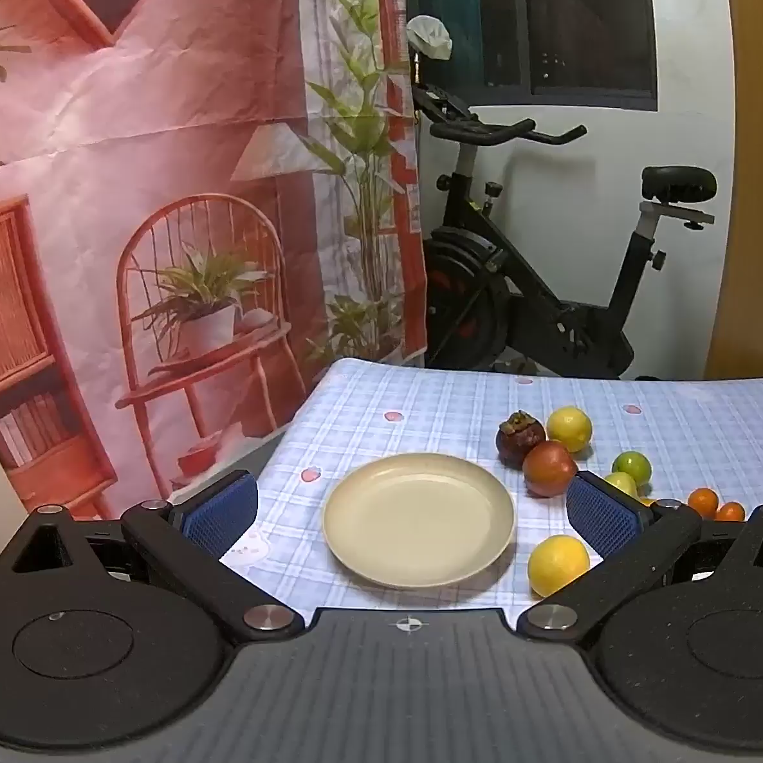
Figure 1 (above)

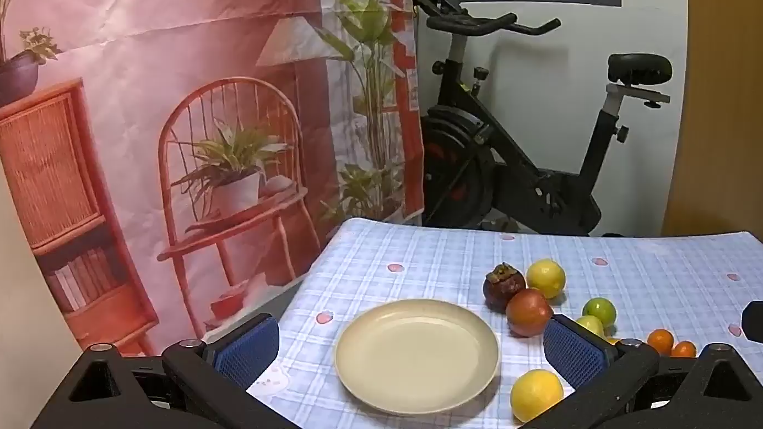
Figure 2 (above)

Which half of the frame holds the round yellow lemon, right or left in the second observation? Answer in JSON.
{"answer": "right"}

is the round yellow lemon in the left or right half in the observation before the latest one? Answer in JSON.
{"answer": "right"}

